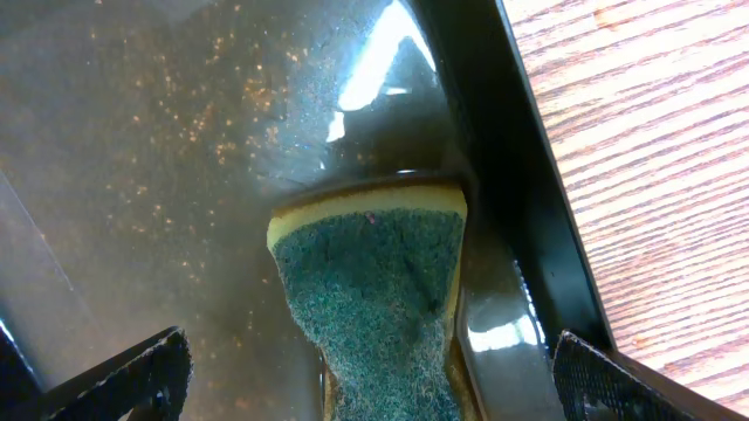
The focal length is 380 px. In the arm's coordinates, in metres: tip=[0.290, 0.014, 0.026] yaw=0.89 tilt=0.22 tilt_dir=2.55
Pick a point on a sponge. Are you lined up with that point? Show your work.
Sponge: at (375, 281)
Spot straight below the gripper: (370, 343)
Error right in the image: about 0.000 m
Error up in the image: about 0.017 m
Image right, in the arm's axes = (cos(yaw), sin(yaw)) = (cos(0.89), sin(0.89)) = (0.629, 0.777)
Image up, in the arm's axes = (-sin(yaw), cos(yaw)) = (-0.777, 0.629)
Move = error right * image right + error up * image up = 0.000 * (0.629, 0.777) + 0.017 * (-0.777, 0.629) = (-0.013, 0.011) m
Target = tip + move = (0.290, 0.014) + (-0.013, 0.011) = (0.277, 0.025) m
Distance to move = sqrt((-0.013)^2 + 0.011^2) = 0.017 m
Lined up (within 0.02 m)? 0.017 < 0.02, so yes
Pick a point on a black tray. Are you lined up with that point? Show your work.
Black tray: at (503, 152)
Spot straight below the gripper: (370, 343)
Error right in the image: about 0.039 m
Error up in the image: about 0.047 m
Image right, in the arm's axes = (cos(yaw), sin(yaw)) = (cos(0.89), sin(0.89)) = (0.629, 0.777)
Image up, in the arm's axes = (-sin(yaw), cos(yaw)) = (-0.777, 0.629)
Move = error right * image right + error up * image up = 0.039 * (0.629, 0.777) + 0.047 * (-0.777, 0.629) = (-0.012, 0.060) m
Target = tip + move = (0.290, 0.014) + (-0.012, 0.060) = (0.278, 0.074) m
Distance to move = sqrt((-0.012)^2 + 0.060^2) = 0.061 m
Lined up (within 0.02 m)? 0.061 >= 0.02, so no
